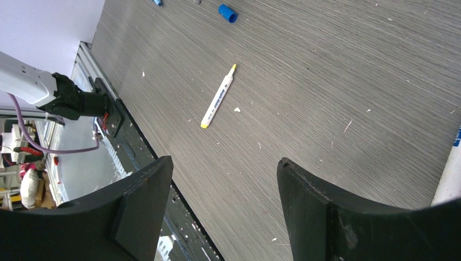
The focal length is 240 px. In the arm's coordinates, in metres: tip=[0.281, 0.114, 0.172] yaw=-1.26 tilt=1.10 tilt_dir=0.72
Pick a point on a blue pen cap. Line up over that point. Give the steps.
Blue pen cap: at (226, 12)
Going straight down, the gripper lands at: (309, 157)
Error right in the picture ≈ -0.110 m
Error up in the picture ≈ 0.214 m
Picture right, in the arm's axes = (cos(yaw), sin(yaw)) = (cos(-1.26), sin(-1.26)) = (0.306, -0.952)
Picture up, in the arm's axes = (-sin(yaw), cos(yaw)) = (0.952, 0.306)
Move = error right * picture right + error up * picture up = -0.110 * (0.306, -0.952) + 0.214 * (0.952, 0.306) = (0.170, 0.170) m
Target = tip + move = (0.281, 0.114) + (0.170, 0.170) = (0.451, 0.284) m
Length of the move = sqrt(0.170^2 + 0.170^2) = 0.240 m
Lined up before the move (within 0.02 m)? 0.240 >= 0.02, so no
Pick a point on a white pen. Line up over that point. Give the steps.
White pen: at (228, 80)
Going straight down, the gripper lands at: (309, 157)
Error right in the picture ≈ -0.117 m
Error up in the picture ≈ 0.114 m
Picture right, in the arm's axes = (cos(yaw), sin(yaw)) = (cos(-1.26), sin(-1.26)) = (0.306, -0.952)
Picture up, in the arm's axes = (-sin(yaw), cos(yaw)) = (0.952, 0.306)
Move = error right * picture right + error up * picture up = -0.117 * (0.306, -0.952) + 0.114 * (0.952, 0.306) = (0.073, 0.146) m
Target = tip + move = (0.281, 0.114) + (0.073, 0.146) = (0.354, 0.260) m
Length of the move = sqrt(0.073^2 + 0.146^2) = 0.163 m
Lined up before the move (within 0.02 m)? 0.163 >= 0.02, so no
